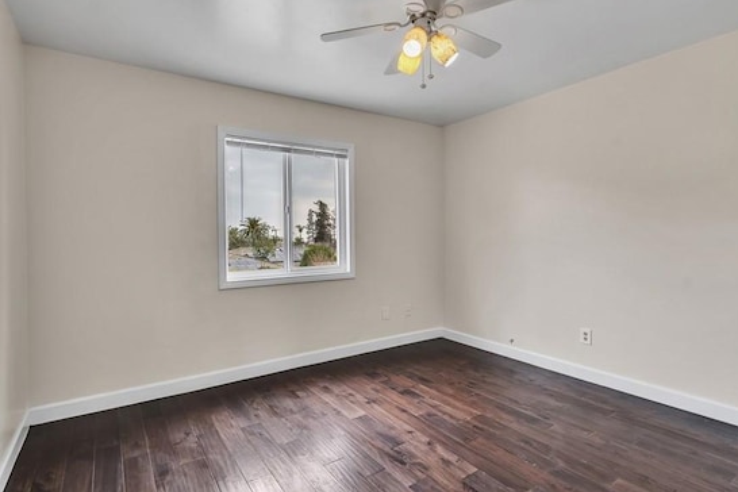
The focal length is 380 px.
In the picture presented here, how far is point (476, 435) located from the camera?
231 centimetres

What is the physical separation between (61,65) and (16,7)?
1.61 feet

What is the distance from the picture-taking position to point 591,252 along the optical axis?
314cm

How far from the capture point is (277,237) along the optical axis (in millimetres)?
3369

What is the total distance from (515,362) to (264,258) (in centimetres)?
245

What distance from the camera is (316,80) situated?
2.94 m

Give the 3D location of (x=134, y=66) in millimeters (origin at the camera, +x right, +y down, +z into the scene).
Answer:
(-1647, -1255, 2577)

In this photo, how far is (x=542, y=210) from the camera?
3.46 metres

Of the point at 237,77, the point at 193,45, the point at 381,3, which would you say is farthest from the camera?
the point at 237,77

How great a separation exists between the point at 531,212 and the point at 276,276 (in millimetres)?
2343

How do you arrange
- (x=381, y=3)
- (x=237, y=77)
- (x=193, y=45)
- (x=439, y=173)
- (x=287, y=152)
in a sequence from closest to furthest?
(x=381, y=3)
(x=193, y=45)
(x=237, y=77)
(x=287, y=152)
(x=439, y=173)

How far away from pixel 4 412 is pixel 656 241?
398cm

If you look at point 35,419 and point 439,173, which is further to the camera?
point 439,173

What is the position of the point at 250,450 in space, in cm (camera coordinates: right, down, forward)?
(-66, 112, 209)

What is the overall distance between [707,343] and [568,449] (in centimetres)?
123

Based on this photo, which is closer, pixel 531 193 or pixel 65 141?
pixel 65 141

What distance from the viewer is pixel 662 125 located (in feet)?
8.97

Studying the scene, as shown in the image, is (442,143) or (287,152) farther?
(442,143)

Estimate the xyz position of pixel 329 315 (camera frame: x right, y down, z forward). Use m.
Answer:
(-0.38, 0.65, 3.57)

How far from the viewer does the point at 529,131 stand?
3.52 metres

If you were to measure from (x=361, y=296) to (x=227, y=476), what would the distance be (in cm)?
211

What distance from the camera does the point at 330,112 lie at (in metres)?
3.54

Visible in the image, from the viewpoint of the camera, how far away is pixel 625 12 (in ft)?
7.10
